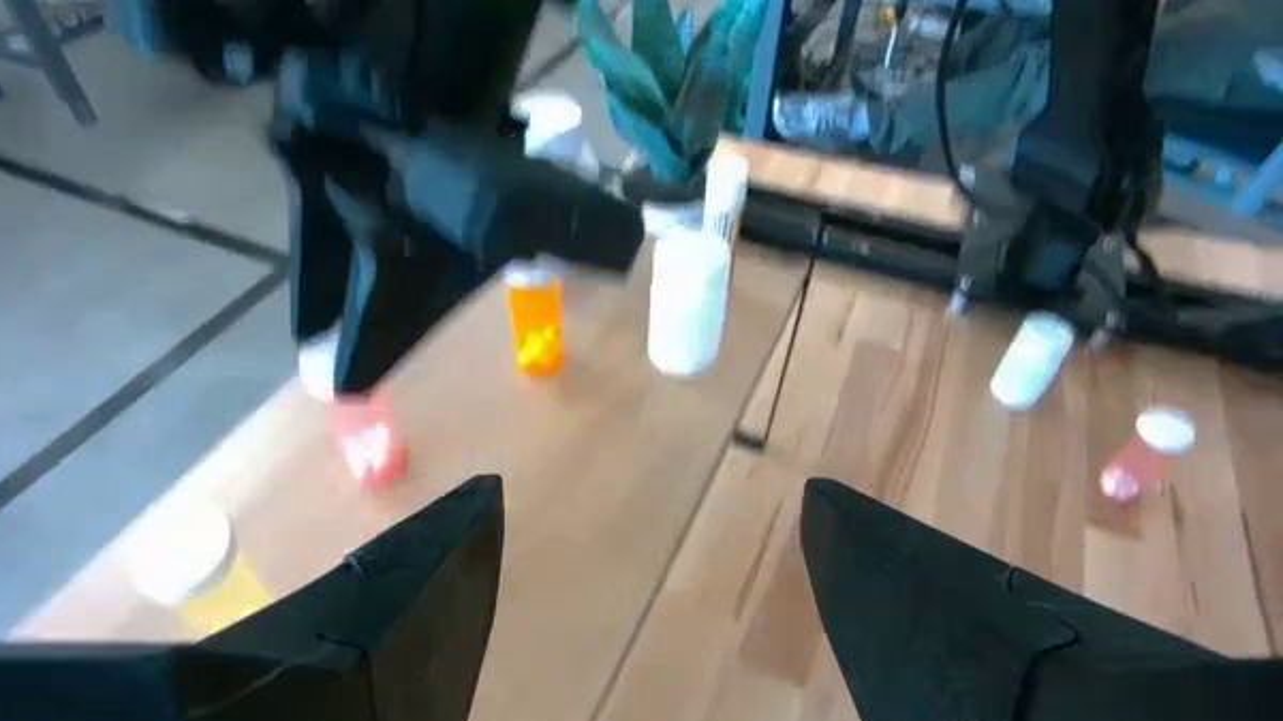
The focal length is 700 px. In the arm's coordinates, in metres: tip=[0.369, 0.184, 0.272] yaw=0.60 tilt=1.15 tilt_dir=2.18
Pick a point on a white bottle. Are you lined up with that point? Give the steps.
White bottle: at (691, 264)
Where the gripper would land if lowered straight down: below the image
Offset right in the image ≈ 0.024 m
Offset up in the image ≈ 0.179 m
Image right, in the arm's axes = (cos(yaw), sin(yaw)) = (cos(0.60), sin(0.60)) = (0.825, 0.565)
Image up, in the arm's axes = (-sin(yaw), cos(yaw)) = (-0.565, 0.825)
Move = offset right × image right + offset up × image up = 0.024 × (0.825, 0.565) + 0.179 × (-0.565, 0.825) = (-0.081, 0.161) m
New position = tip + move = (0.369, 0.184) + (-0.081, 0.161) = (0.288, 0.345) m
Distance to move = √((-0.081)² + 0.161²) = 0.180 m
Lined up (within 0.02 m)? 0.180 ≥ 0.02, so no
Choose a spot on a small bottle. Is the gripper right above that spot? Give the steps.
Small bottle: at (1162, 439)
Where the gripper would land if lowered straight down: below the image
Offset right in the image ≈ 0.314 m
Offset up in the image ≈ 0.208 m
Image right, in the arm's axes = (cos(yaw), sin(yaw)) = (cos(0.60), sin(0.60)) = (0.825, 0.565)
Image up, in the arm's axes = (-sin(yaw), cos(yaw)) = (-0.565, 0.825)
Move = offset right × image right + offset up × image up = 0.314 × (0.825, 0.565) + 0.208 × (-0.565, 0.825) = (0.142, 0.349) m
New position = tip + move = (0.369, 0.184) + (0.142, 0.349) = (0.511, 0.533) m
Distance to move = √(0.142² + 0.349²) = 0.377 m
Lined up (within 0.02 m)? 0.377 ≥ 0.02, so no
